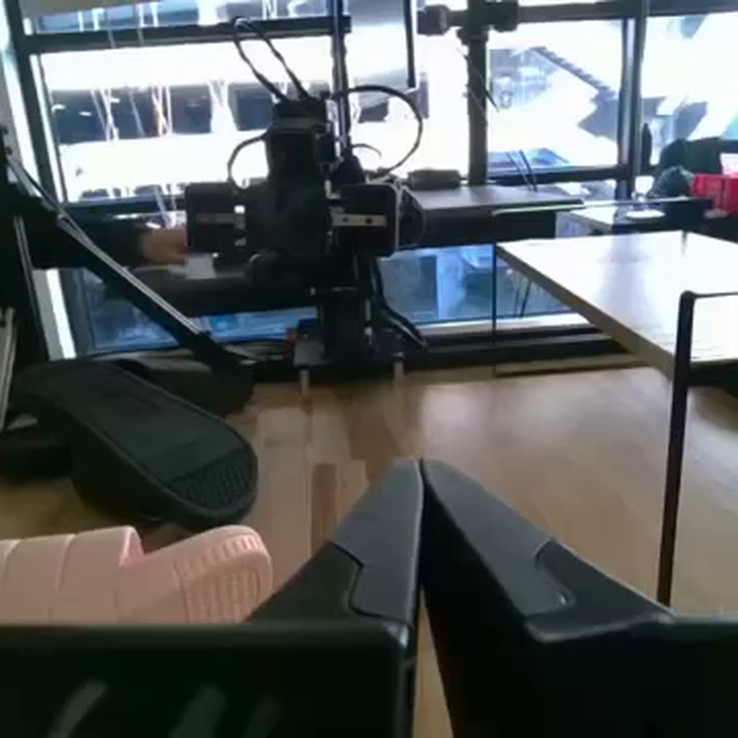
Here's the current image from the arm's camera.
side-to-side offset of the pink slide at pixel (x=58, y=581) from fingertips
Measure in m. 0.087 m left
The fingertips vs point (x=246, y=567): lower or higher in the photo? Higher
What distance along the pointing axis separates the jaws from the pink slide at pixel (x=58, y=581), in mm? Approx. 41 mm
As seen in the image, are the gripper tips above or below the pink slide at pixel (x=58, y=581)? Above
